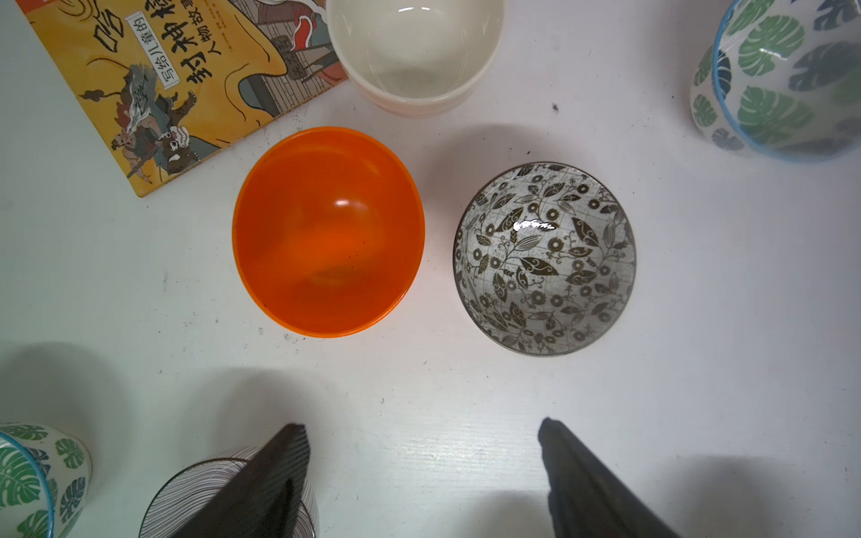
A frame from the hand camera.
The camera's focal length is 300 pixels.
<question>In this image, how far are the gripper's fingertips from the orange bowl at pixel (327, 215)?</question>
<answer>0.168 metres</answer>
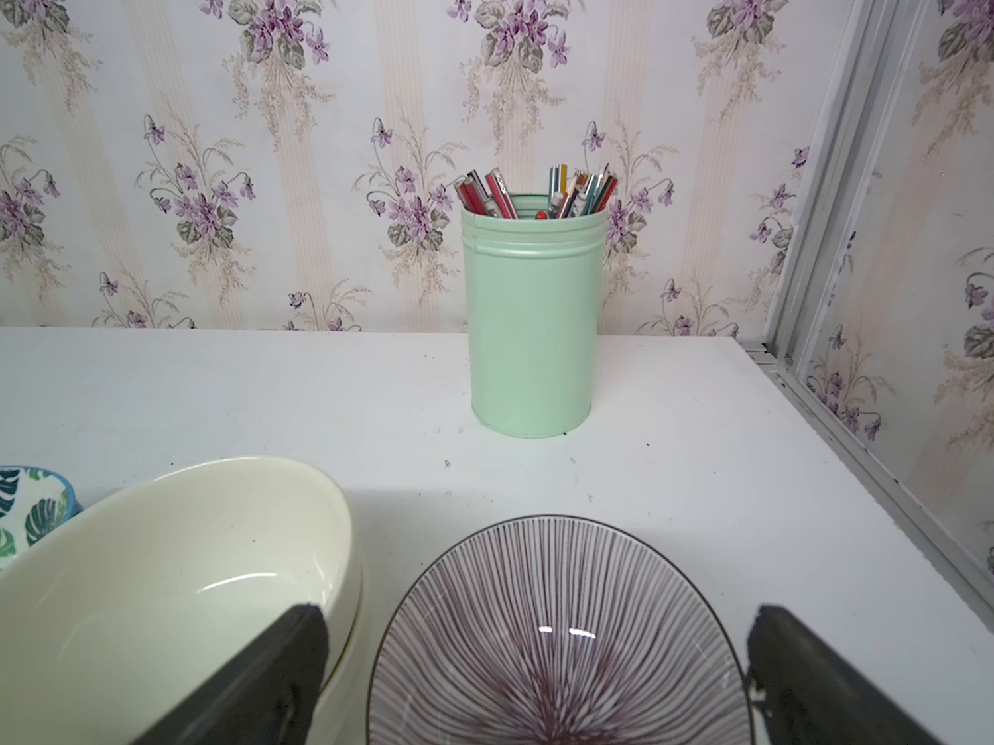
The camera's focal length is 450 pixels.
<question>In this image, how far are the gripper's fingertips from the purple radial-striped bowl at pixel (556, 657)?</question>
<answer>0.103 metres</answer>
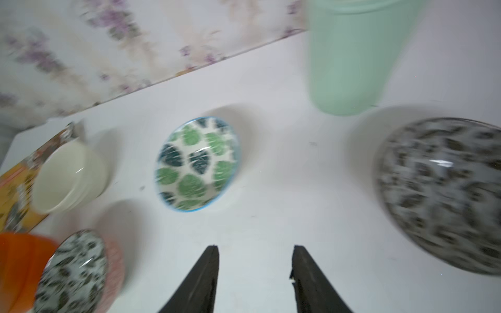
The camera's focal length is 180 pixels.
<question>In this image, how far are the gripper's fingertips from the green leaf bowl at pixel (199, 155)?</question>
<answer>0.212 metres</answer>
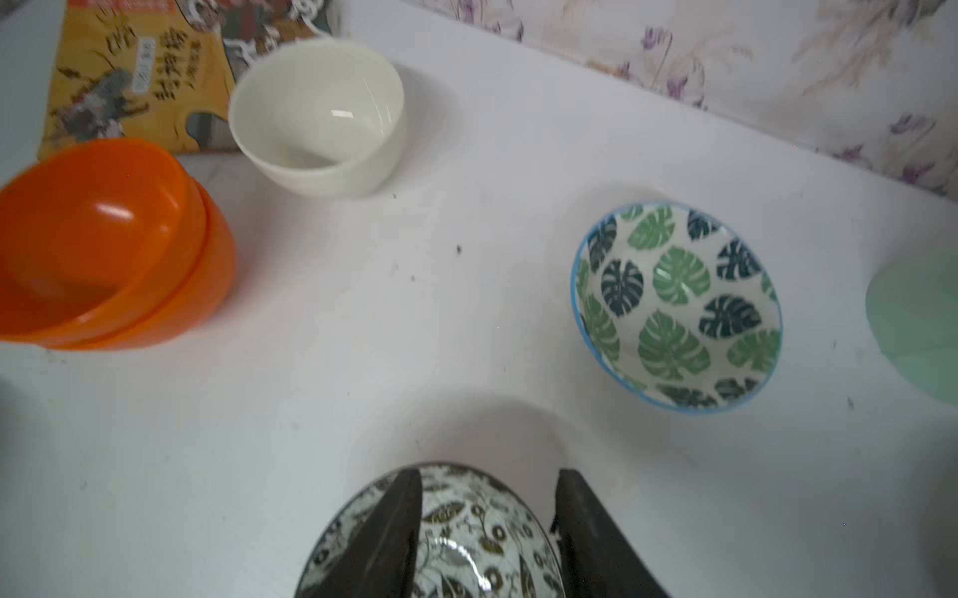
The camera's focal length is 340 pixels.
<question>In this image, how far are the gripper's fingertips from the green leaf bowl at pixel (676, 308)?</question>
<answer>0.205 metres</answer>
